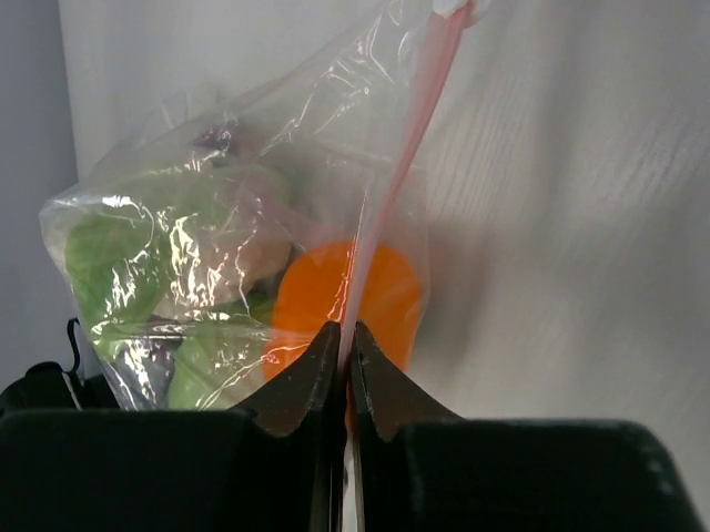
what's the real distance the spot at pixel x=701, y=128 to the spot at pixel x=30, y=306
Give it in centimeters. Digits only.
85
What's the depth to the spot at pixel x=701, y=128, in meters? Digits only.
0.12
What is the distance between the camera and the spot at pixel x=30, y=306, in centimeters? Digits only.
69
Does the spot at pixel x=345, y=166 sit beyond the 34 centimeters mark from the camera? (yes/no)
no
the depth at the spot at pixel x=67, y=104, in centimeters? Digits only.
59
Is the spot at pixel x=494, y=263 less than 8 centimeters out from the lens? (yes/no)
no
